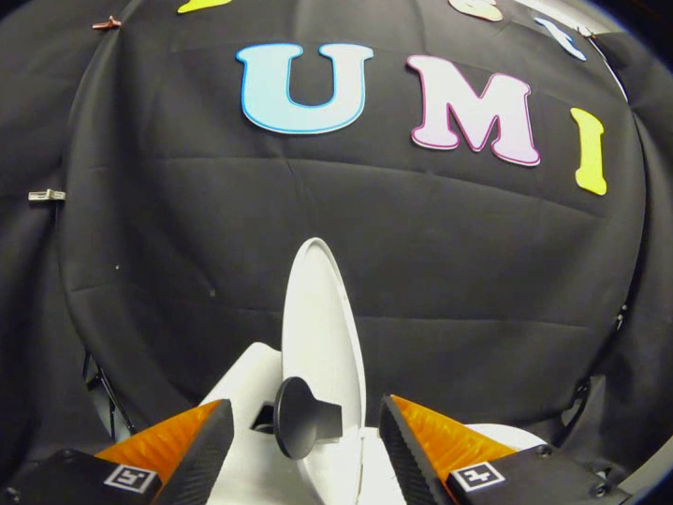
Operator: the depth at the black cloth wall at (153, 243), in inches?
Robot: 26.8 in
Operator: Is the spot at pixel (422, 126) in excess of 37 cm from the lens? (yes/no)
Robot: yes
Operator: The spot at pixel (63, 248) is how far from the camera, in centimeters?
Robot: 59.4 cm
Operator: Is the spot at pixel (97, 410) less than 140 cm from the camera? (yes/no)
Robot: yes
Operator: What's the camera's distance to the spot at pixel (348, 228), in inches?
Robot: 27.8 in
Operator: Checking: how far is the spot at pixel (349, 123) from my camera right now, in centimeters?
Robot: 66.9 cm
